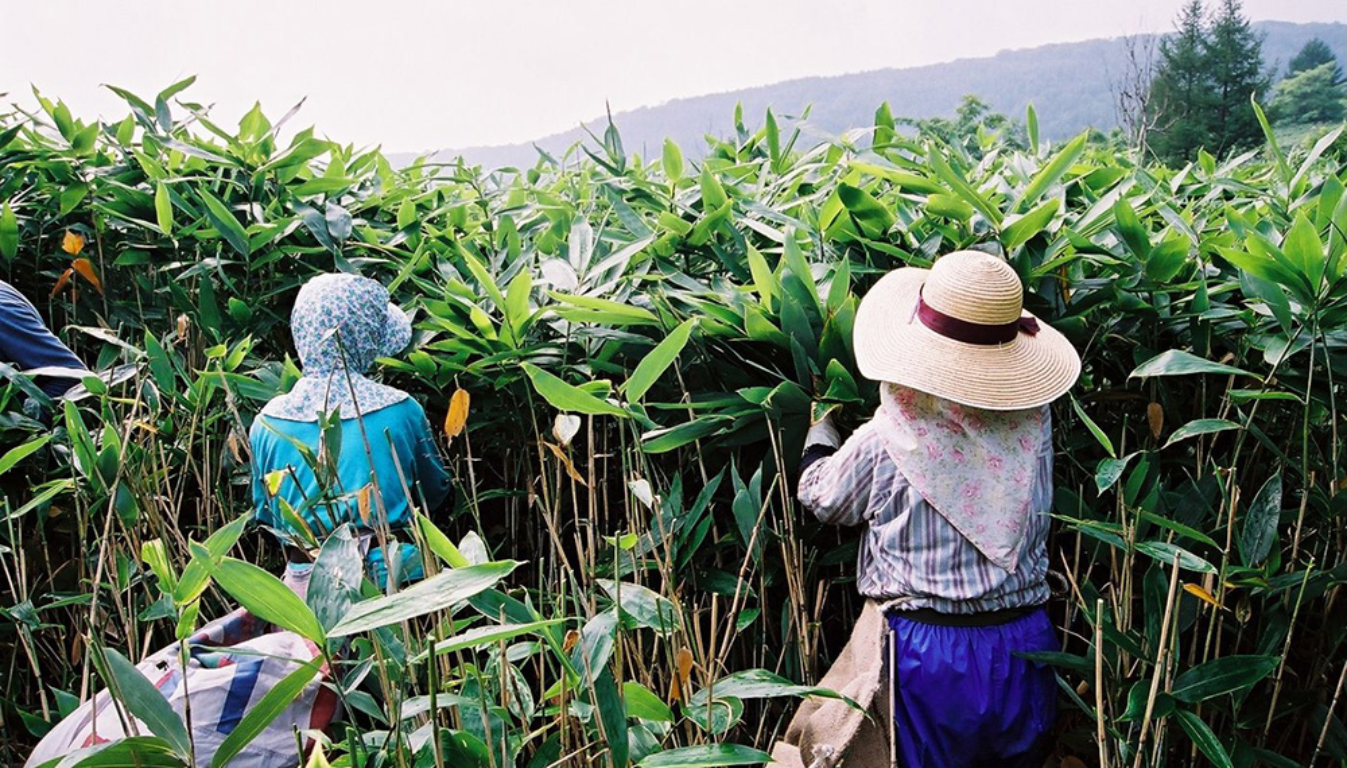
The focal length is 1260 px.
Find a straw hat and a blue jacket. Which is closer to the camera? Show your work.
Straw hat: at (962, 337), depth ~ 236.1 cm
Blue jacket: at (354, 472), depth ~ 278.7 cm
Comparison: 236.1 < 278.7
Closer: straw hat
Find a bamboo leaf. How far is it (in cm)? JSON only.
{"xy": [422, 598], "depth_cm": 142.0}
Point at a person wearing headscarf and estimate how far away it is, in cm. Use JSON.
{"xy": [354, 430], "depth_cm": 278.5}
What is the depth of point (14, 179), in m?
3.52
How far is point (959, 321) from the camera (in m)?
2.34
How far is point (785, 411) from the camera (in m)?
2.53
